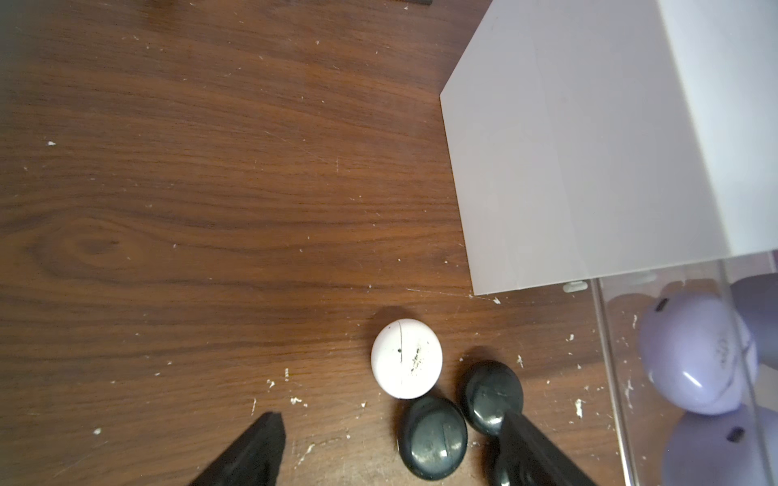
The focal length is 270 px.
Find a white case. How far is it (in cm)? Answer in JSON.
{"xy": [406, 357], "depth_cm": 17.9}
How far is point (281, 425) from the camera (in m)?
0.090
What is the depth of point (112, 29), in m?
0.180
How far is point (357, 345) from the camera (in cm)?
19.2
